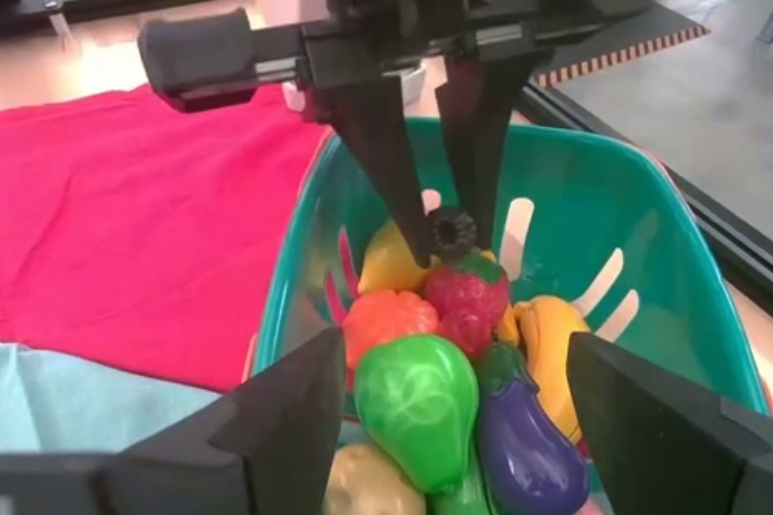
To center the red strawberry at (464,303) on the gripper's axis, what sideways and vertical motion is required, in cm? right by 1.4 and down by 4.3
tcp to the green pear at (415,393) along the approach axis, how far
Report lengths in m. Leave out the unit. 0.063
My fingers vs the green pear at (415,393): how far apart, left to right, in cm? left by 1.0
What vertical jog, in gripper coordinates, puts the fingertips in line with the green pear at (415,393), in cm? down by 5.0
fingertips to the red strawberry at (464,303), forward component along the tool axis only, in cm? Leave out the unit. 12.9
